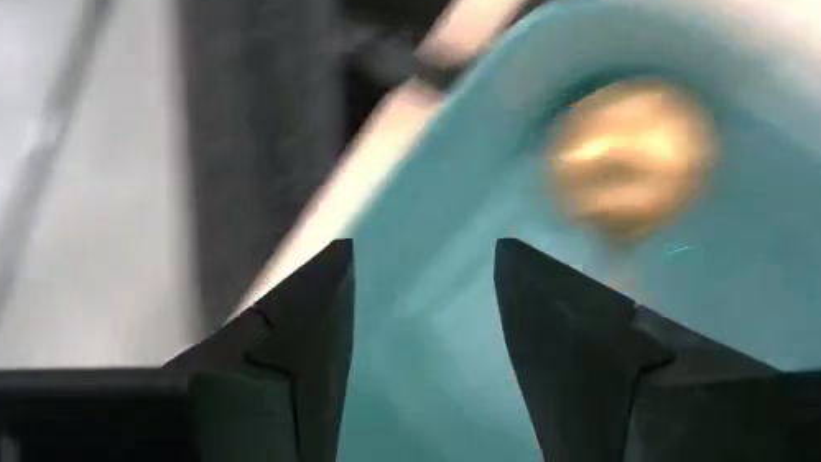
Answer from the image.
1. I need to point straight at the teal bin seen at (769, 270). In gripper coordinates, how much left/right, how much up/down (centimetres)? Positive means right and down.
[12.0, 3.5]
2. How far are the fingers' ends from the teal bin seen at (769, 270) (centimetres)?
13.7
